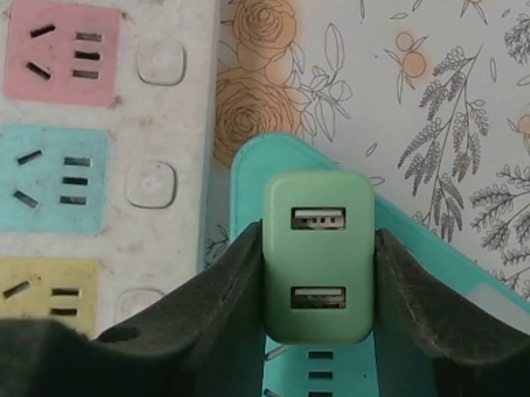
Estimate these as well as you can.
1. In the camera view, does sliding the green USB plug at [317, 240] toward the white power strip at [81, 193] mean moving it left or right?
left
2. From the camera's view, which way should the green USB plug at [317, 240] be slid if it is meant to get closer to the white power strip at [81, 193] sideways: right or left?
left
